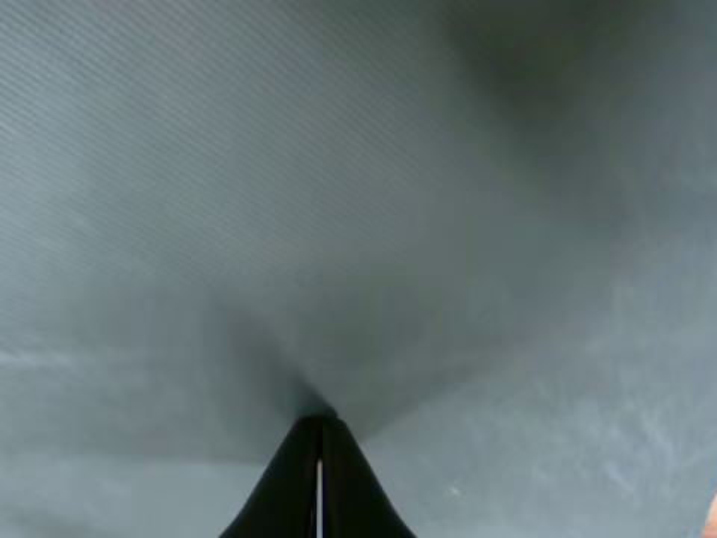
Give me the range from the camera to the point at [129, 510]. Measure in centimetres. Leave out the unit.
10.5

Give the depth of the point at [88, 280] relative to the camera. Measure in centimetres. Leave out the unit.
7.3

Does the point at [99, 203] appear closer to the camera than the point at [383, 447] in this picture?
Yep

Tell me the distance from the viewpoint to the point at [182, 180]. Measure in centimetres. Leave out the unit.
6.8

